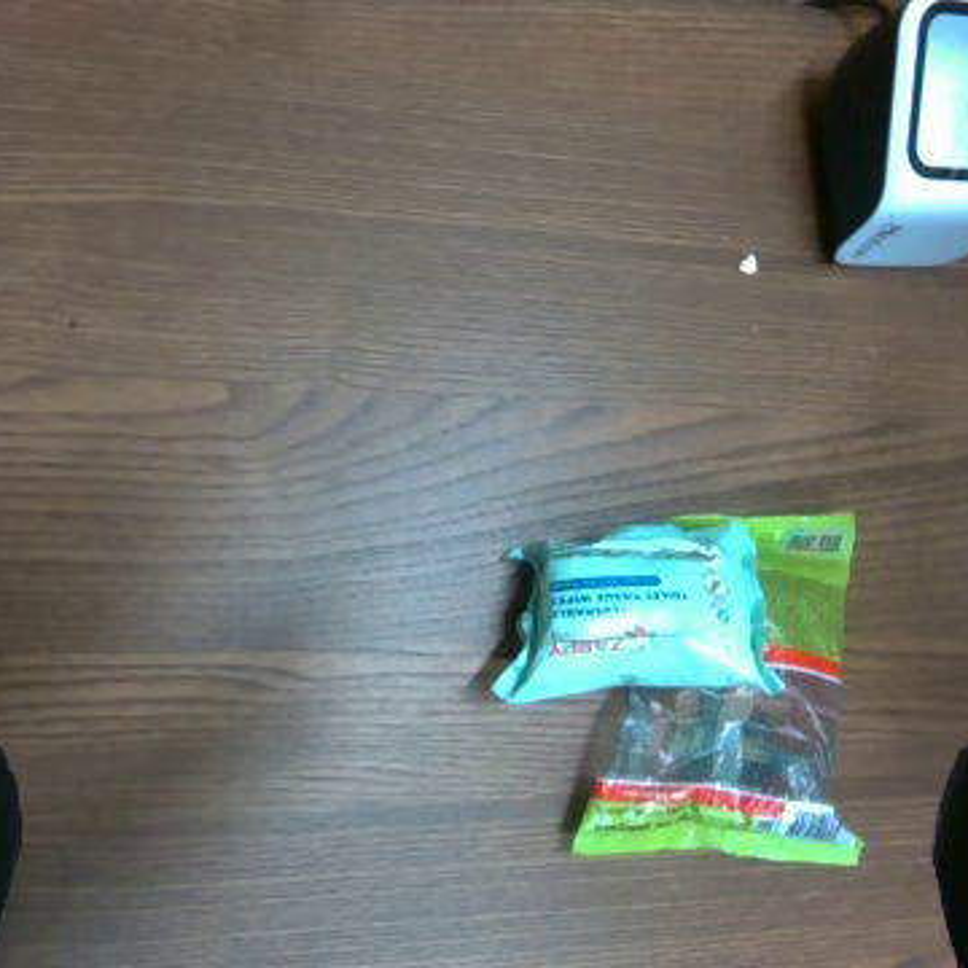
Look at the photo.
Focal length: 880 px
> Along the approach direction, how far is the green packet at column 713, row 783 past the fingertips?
23cm.
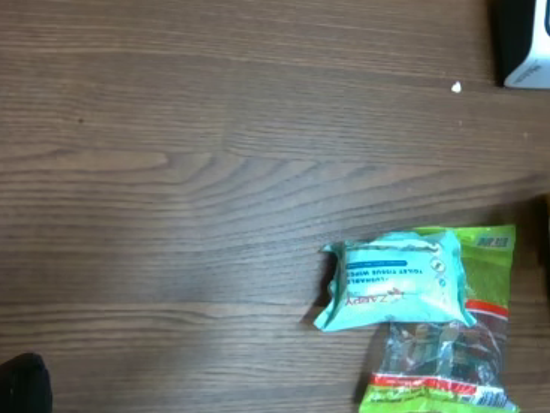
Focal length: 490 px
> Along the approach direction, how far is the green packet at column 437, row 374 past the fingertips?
23cm.
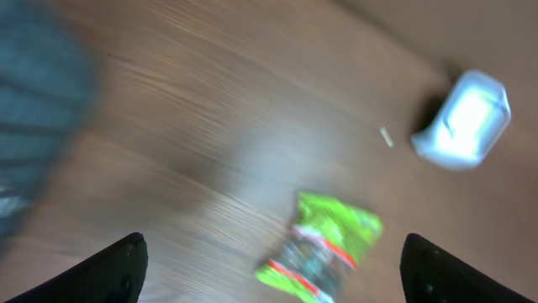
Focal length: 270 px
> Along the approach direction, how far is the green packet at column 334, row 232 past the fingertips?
26cm.
